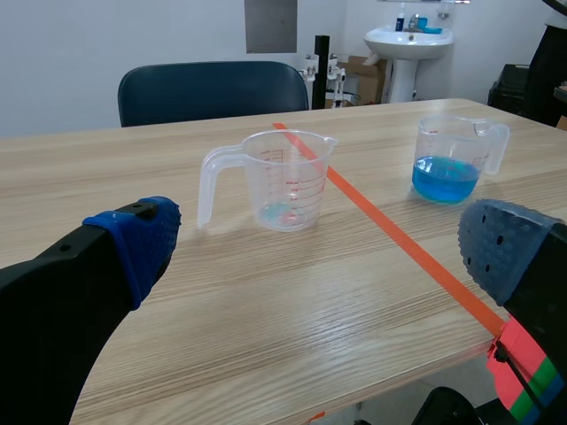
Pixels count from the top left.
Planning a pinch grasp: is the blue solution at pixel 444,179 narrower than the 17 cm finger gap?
Yes
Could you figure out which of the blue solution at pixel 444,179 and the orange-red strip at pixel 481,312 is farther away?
blue solution
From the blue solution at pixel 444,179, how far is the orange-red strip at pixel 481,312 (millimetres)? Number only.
182
